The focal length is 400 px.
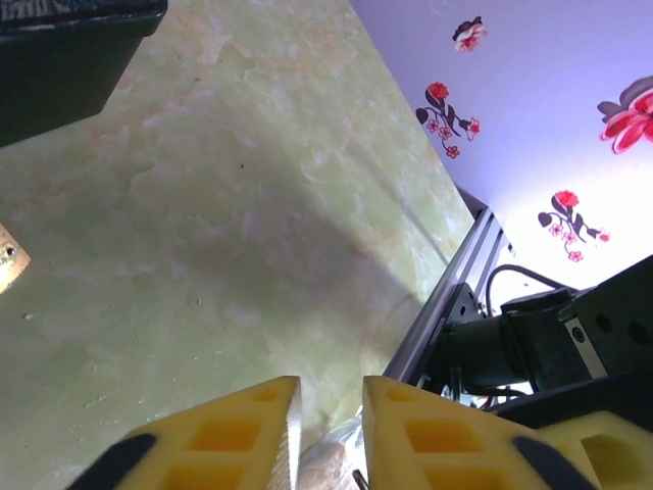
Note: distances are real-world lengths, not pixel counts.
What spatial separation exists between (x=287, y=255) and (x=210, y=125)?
0.109 metres

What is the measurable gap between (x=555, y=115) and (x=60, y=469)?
626 millimetres

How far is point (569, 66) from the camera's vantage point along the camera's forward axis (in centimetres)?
51.1

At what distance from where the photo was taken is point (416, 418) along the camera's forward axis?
0.070m

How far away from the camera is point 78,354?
7.21 inches

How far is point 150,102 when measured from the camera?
25.9 centimetres

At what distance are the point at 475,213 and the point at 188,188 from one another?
0.501 meters

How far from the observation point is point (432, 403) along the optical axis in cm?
7.5

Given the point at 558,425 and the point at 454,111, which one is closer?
the point at 558,425

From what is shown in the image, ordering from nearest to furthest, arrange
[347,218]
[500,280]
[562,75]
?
[347,218] < [562,75] < [500,280]

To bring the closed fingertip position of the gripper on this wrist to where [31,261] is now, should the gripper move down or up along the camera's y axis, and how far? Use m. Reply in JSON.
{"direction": "up", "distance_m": 0.022}

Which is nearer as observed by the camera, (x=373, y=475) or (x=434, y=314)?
(x=373, y=475)

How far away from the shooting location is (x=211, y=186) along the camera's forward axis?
27.1 cm

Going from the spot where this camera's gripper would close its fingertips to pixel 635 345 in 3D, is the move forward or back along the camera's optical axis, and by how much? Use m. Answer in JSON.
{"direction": "forward", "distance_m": 0.018}

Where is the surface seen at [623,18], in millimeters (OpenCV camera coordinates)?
(349, -265, 467)

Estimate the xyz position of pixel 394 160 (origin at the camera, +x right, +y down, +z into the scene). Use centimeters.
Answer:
(7.9, -9.8, 46.8)

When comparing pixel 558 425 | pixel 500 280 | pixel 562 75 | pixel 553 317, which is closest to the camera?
pixel 558 425

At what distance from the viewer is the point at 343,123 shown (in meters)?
0.418

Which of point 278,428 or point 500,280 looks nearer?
point 278,428

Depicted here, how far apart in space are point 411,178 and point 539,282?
329 millimetres

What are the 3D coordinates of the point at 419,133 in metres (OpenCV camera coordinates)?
(0.128, -0.153, 0.549)

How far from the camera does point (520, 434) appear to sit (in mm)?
64

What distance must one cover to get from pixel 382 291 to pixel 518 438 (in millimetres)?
301

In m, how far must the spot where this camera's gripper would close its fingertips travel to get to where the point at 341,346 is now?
0.213

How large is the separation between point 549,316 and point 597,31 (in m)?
0.400

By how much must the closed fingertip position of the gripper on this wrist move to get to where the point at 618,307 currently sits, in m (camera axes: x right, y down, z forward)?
(0.086, -0.011, 0.023)

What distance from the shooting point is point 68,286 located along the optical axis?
19.1 centimetres
